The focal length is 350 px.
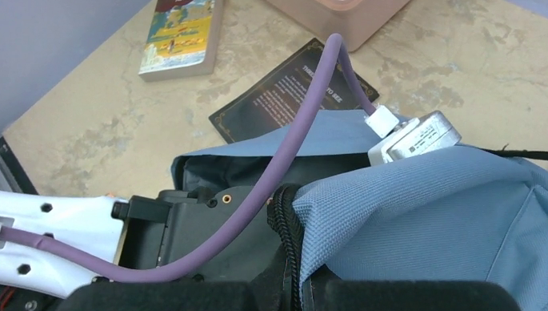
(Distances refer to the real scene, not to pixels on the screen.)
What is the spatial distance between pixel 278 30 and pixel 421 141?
440mm

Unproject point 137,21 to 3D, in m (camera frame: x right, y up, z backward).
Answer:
(-0.267, 0.262, -0.702)

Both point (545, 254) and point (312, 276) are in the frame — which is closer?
point (312, 276)

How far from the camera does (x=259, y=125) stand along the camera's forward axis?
20.07 inches

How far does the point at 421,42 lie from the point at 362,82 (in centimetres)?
10.9

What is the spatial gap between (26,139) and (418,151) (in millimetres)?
700

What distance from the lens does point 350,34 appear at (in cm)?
47.7

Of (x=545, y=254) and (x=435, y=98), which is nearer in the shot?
(x=545, y=254)

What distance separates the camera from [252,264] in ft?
0.53

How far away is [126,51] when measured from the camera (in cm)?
67.5

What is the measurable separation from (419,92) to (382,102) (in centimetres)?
5.3

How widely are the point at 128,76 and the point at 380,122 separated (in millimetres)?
542

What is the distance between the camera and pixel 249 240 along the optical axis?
0.17 metres

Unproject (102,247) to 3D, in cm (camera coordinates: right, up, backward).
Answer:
(-9.9, -5.3, -20.8)

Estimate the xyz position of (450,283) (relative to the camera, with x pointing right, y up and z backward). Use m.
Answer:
(0.017, -0.012, -0.032)

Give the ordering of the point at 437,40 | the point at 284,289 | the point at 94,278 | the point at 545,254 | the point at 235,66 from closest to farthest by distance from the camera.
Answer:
the point at 284,289 → the point at 94,278 → the point at 545,254 → the point at 437,40 → the point at 235,66

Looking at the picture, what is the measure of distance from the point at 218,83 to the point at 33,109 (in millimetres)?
378

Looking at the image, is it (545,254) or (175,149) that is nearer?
(545,254)

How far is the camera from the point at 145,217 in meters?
0.20

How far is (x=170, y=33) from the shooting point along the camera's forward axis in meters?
0.62

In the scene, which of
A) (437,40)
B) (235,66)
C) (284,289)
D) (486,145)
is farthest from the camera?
(235,66)

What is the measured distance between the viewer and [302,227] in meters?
0.12

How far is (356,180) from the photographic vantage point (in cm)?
13.7
